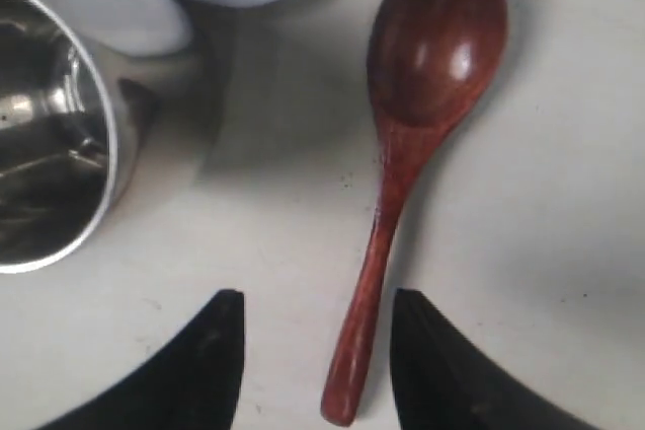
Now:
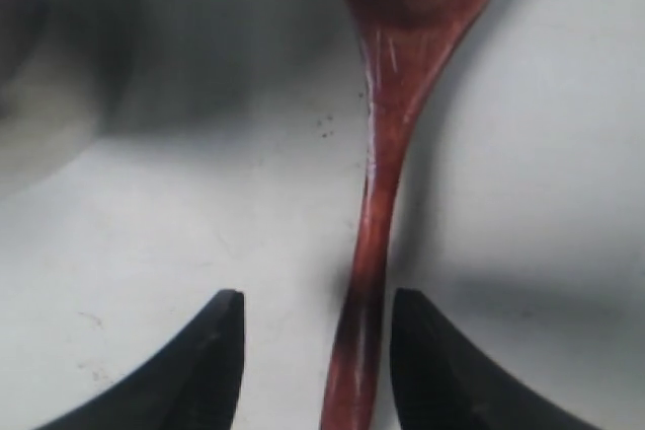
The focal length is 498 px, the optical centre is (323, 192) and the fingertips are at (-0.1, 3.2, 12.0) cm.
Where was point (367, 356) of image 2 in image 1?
[363, 347]
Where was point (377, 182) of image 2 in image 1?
[381, 224]
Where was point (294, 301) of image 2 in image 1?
[311, 304]
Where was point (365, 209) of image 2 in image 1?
[371, 242]
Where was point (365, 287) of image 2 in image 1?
[367, 297]
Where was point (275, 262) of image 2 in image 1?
[300, 274]
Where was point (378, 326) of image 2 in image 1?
[373, 325]
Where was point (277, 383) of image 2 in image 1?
[292, 364]
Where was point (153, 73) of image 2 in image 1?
[232, 139]
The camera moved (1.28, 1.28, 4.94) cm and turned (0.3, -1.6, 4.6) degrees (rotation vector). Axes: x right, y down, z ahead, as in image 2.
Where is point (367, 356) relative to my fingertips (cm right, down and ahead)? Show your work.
Match in image 1: (363, 347)
Lens distortion: small
Without the rotation = (363, 347) rotated by (-0.3, 1.6, -4.6) degrees = (390, 346)
Shift in x = 390 − 367 = 23 px
Pixels from centre = 390 − 323 = 67 px
Depth = (focal length × move right − pixels from centre × move ahead) / shift = (498 × 1.28 − 67 × 4.94) / 23 = (637.44 − 330.98) / 23 = 306.46 / 23 = 13.3 cm
Right of the camera = (x − centre x) × depth / focal length = (367 − 323) × 13.3 / 498 = 1.2 cm
Down from the camera = (y − centre y) × depth / focal length = (356 − 192) × 13.3 / 498 = 4.4 cm
From the fingertips = (right, down, depth) − fingertips = (1.2, 4.4, 13.3) − (-0.1, 3.2, 12.0) = (1.3, 1.2, 1.3) cm
Between the fingers? maybe
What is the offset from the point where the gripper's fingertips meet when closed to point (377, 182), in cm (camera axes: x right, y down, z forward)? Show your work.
Match in image 1: (381, 224)
Lens distortion: small
Without the rotation = (381, 224) rotated by (-0.3, 1.6, -4.6) degrees = (398, 221)
Shift in y = 221 − 182 = 39 px
Pixels from centre = 221 − 192 = 29 px
Depth = (focal length × move down − pixels from centre × move ahead) / shift = (498 × 1.28 − 29 × 4.94) / 39 = (637.44 − 143.26) / 39 = 494.18 / 39 = 12.7 cm
Right of the camera = (x − centre x) × depth / focal length = (377 − 323) × 12.7 / 498 = 1.4 cm
Down from the camera = (y − centre y) × depth / focal length = (182 − 192) × 12.7 / 498 = -0.3 cm
From the fingertips = (right, down, depth) − fingertips = (1.4, -0.3, 12.7) − (-0.1, 3.2, 12.0) = (1.5, -3.5, 0.7) cm
Between the fingers? no
